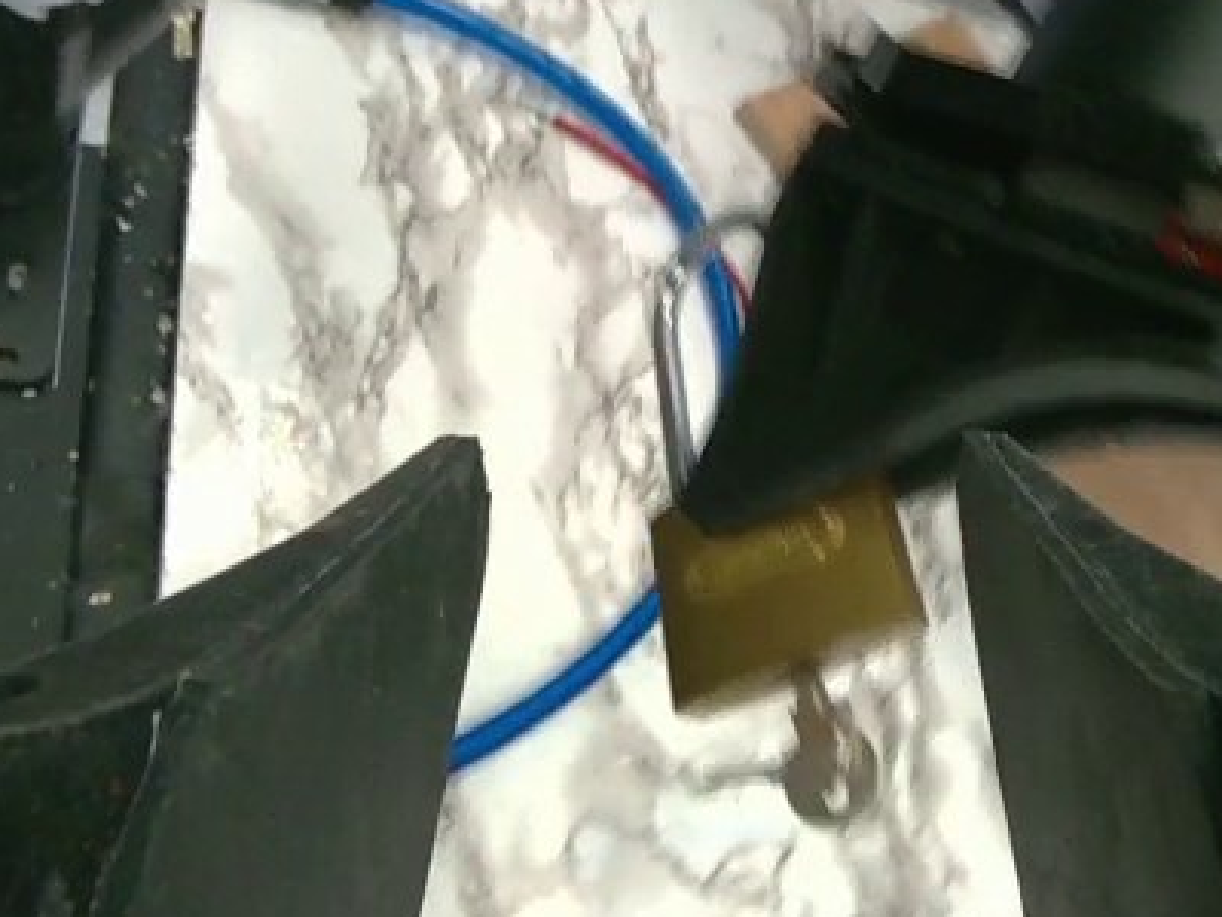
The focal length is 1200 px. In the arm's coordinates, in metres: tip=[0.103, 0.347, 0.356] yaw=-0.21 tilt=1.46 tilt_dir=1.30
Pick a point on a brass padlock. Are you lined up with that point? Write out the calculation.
Brass padlock: pixel (814, 588)
Where the gripper would land if lowered straight down: (267, 859)
Offset right in the image ≈ 0.054 m
Offset up in the image ≈ 0.016 m
Image right, in the arm's axes = (cos(yaw), sin(yaw)) = (cos(-0.21), sin(-0.21)) = (0.978, -0.208)
Image up, in the arm's axes = (-sin(yaw), cos(yaw)) = (0.208, 0.978)
Move = offset right × image right + offset up × image up = 0.054 × (0.978, -0.208) + 0.016 × (0.208, 0.978) = (0.056, 0.004) m
Target = tip + move = (0.103, 0.347) + (0.056, 0.004) = (0.159, 0.351) m
Distance to move = √(0.056² + 0.004²) = 0.056 m
Lined up (within 0.02 m)? 0.056 ≥ 0.02, so no
